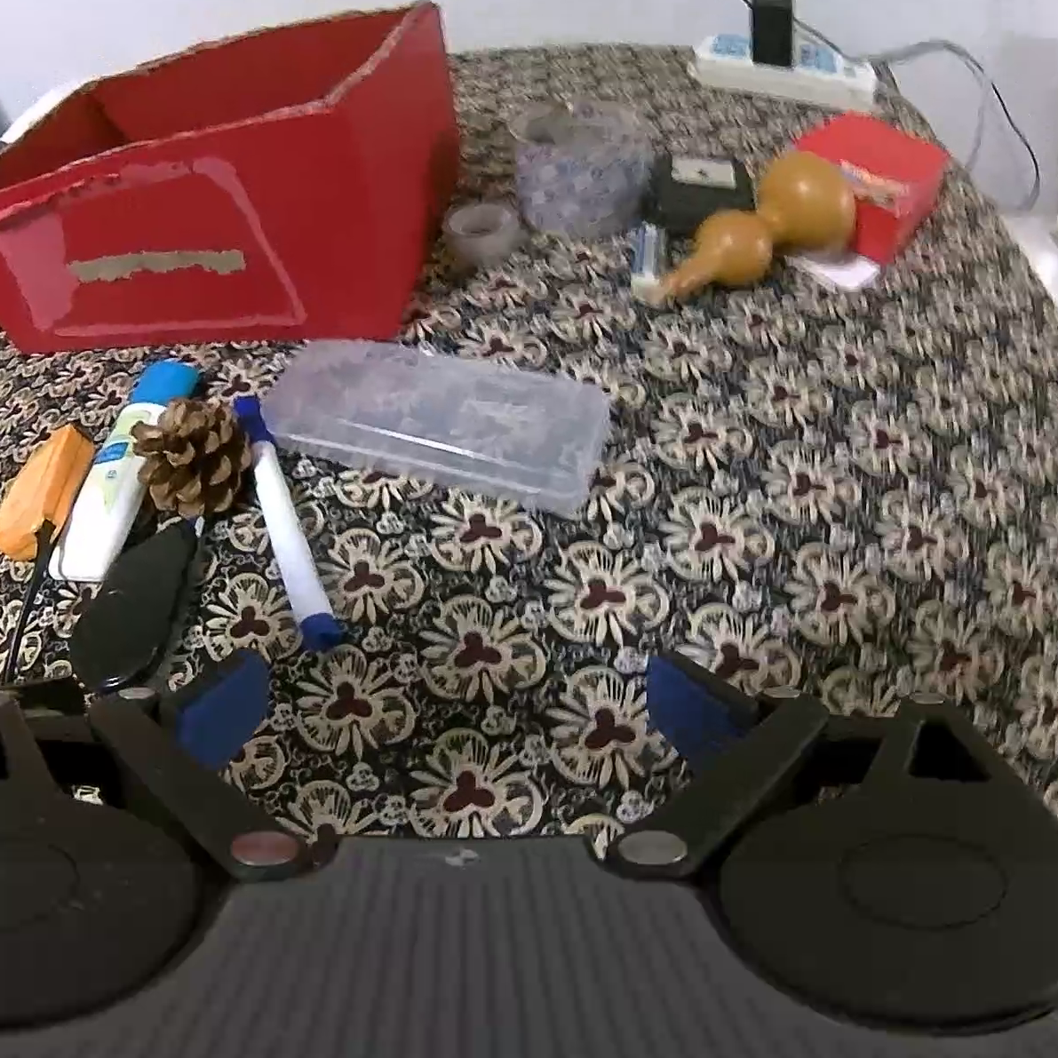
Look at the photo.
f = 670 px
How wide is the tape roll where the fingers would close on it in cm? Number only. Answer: 4.5
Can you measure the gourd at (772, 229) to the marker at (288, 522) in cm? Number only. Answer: 27.2
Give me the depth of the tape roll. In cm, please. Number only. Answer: 34.0
